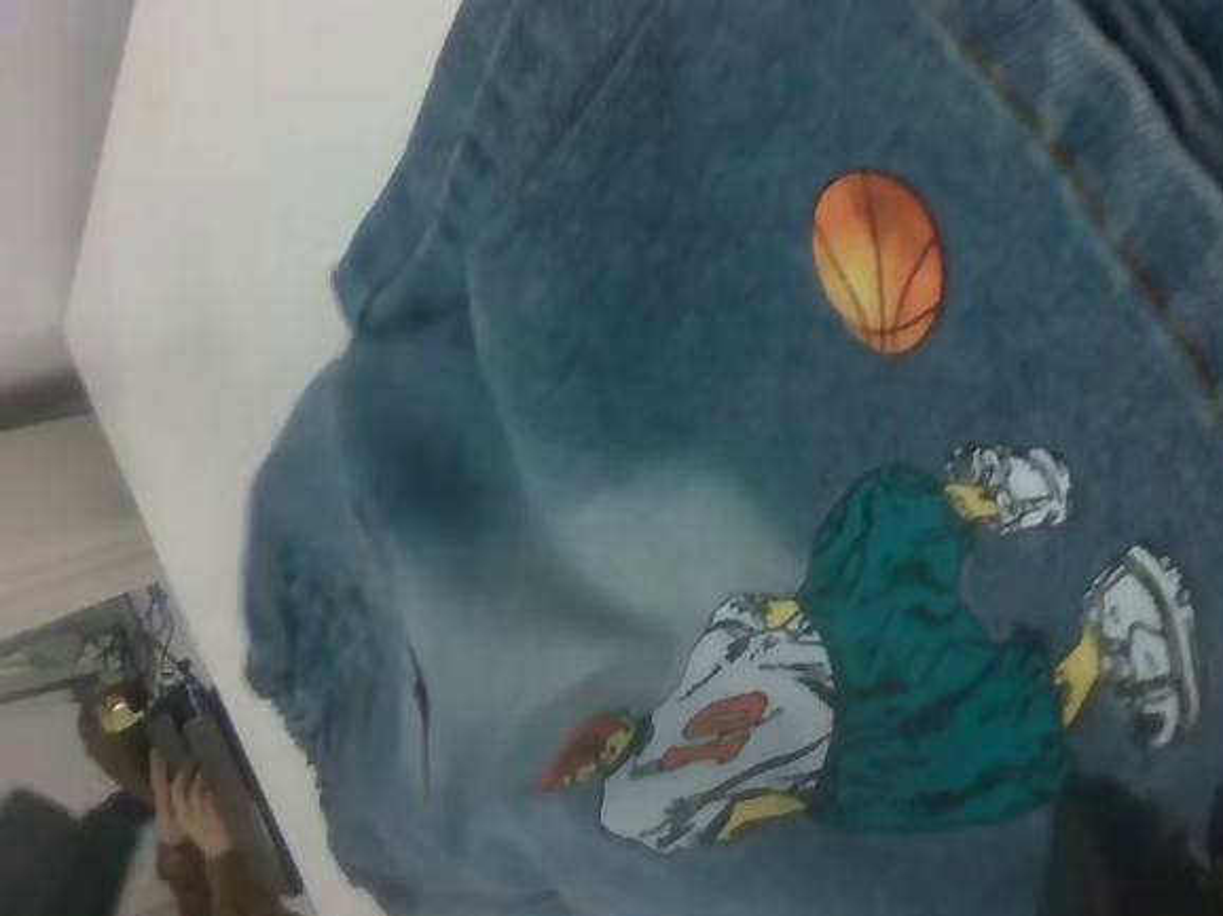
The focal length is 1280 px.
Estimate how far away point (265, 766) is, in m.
0.812
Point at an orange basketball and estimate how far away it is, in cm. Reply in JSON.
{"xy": [879, 259], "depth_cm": 18.6}
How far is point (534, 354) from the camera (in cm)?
25.2
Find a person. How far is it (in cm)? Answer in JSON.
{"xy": [202, 910], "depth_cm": 170.4}
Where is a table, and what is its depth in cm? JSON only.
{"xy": [202, 254], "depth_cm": 48.6}
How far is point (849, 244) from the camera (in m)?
0.190
